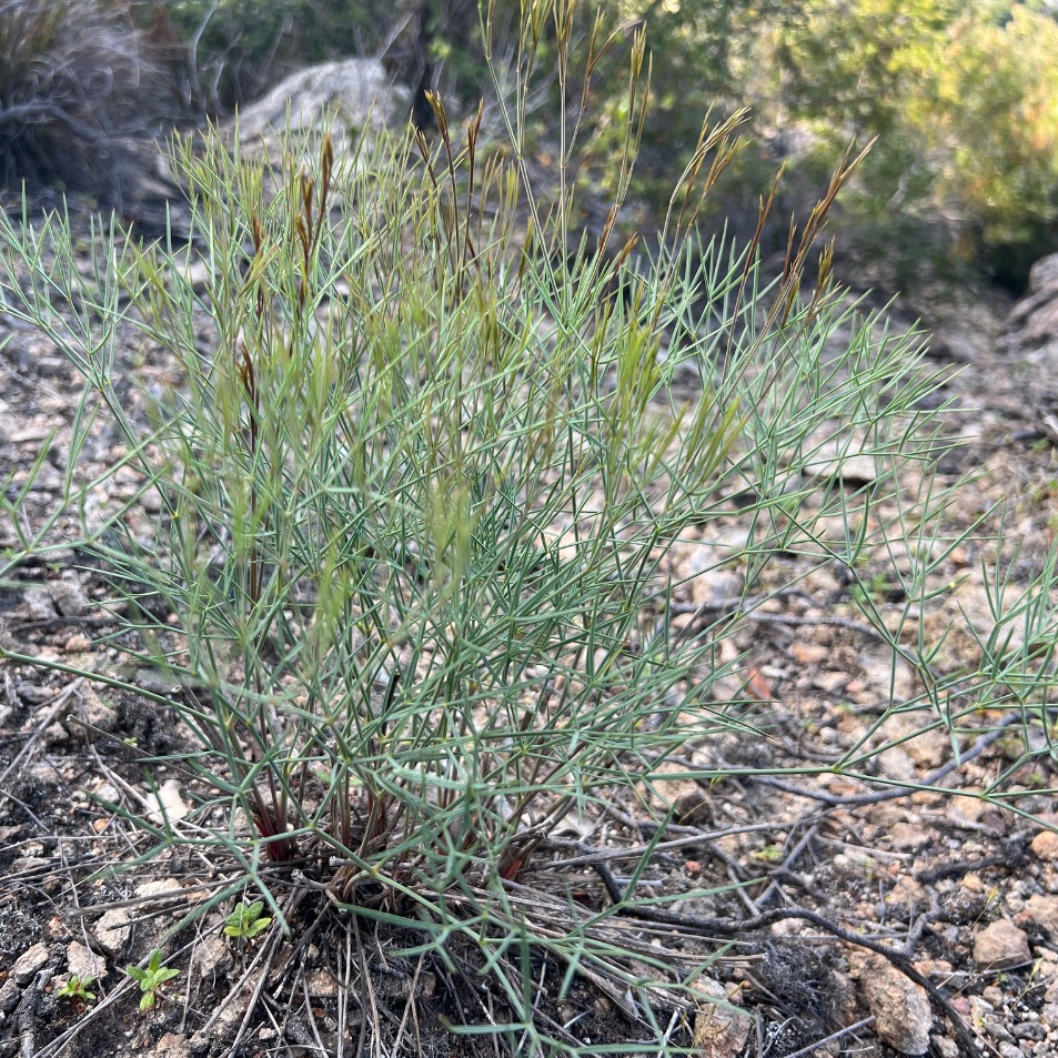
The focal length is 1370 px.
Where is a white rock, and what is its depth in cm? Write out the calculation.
Pixel: (897, 1009)
Endpoints: (874, 964), (922, 1055)
Span in the image = sqrt((922 - 874)^2 + (1055 - 964)^2) = 103 px
Physical span ≈ 3.8 cm
Depth = focal length * physical span / span in the image = 1370 * 3.8 / 103 = 50.5 cm
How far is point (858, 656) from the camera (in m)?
0.72
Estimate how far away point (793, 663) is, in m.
0.71
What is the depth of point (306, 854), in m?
0.47
